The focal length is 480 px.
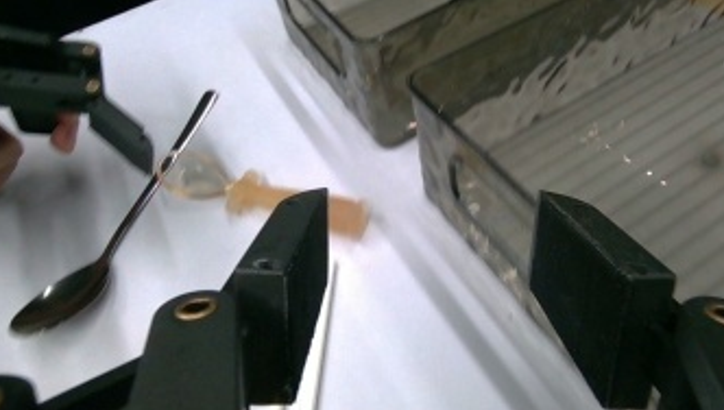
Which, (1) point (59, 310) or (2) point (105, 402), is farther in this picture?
(1) point (59, 310)

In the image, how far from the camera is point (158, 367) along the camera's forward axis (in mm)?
58

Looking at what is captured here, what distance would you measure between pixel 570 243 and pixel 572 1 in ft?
0.569

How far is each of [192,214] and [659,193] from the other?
0.816 feet

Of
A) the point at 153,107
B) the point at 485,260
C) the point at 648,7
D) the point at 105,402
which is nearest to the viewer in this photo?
the point at 105,402

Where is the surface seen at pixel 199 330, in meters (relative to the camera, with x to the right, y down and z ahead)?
(-0.021, 0.016, 0.064)

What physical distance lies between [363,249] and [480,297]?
0.063 m

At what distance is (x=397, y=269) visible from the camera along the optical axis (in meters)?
0.230

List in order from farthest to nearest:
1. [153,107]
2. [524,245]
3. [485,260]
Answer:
[153,107] > [485,260] > [524,245]

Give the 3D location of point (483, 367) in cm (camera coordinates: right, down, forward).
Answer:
(5.0, 6.7, 19.6)

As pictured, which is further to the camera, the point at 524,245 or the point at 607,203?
the point at 607,203

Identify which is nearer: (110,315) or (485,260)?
(485,260)

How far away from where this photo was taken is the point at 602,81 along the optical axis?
0.275m

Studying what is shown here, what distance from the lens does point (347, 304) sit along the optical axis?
0.225 m

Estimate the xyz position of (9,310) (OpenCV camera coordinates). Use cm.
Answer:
(-18.7, 5.6, 26.1)

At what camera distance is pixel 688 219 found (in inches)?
8.49

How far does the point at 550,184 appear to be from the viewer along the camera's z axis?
242mm

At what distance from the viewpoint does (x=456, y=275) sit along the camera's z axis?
22.2 cm

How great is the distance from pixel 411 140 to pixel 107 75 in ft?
0.839

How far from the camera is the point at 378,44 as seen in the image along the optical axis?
21.7 centimetres

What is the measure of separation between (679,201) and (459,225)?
10.8cm

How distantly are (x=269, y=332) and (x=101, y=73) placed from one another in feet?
0.752

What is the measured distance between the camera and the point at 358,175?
270mm
